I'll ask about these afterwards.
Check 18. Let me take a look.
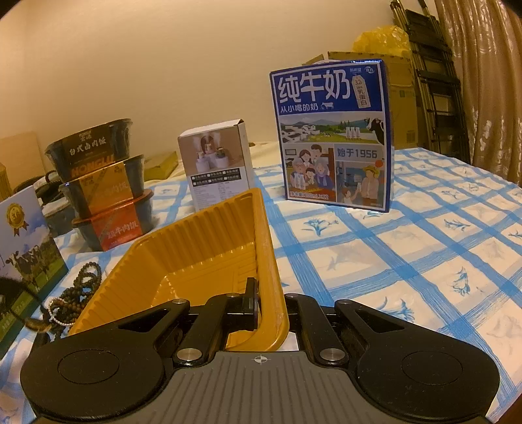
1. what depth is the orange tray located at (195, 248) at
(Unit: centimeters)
31.9
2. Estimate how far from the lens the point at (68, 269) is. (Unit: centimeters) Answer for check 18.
40.2
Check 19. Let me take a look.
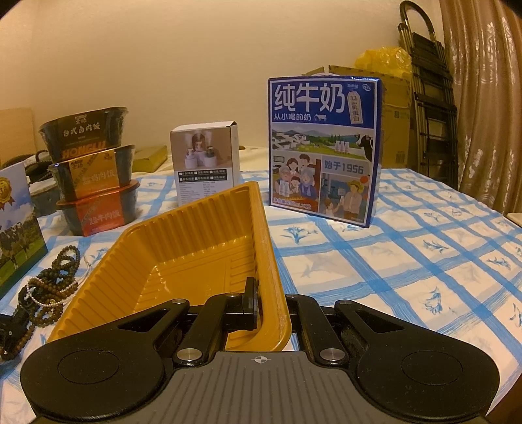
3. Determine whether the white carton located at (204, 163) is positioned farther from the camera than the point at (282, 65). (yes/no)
No.
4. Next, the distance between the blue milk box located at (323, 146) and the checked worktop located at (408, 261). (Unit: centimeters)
25.4
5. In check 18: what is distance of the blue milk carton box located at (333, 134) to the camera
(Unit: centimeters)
41.3
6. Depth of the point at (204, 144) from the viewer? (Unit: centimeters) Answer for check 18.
47.4
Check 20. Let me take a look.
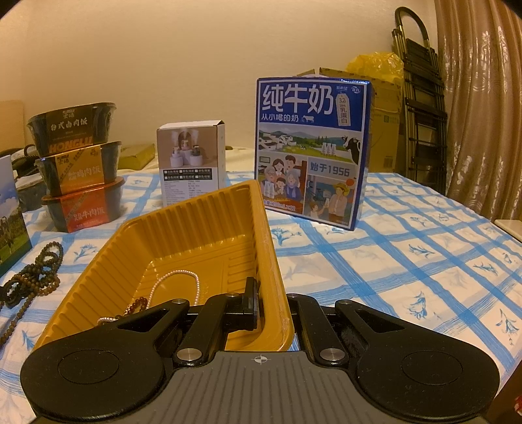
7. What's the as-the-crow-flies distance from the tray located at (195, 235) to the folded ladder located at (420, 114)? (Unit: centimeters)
165.0
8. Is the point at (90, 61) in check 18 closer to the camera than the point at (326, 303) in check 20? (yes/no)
No.
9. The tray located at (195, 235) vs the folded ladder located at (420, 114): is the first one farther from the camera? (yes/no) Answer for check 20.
No.
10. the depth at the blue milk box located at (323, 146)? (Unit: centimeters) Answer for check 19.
43.1
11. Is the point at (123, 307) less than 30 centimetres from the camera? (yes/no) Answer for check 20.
Yes.
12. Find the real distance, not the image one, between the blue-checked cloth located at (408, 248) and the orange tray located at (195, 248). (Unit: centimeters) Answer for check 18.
30.0
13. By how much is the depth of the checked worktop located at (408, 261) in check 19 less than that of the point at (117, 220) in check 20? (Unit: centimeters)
13.7
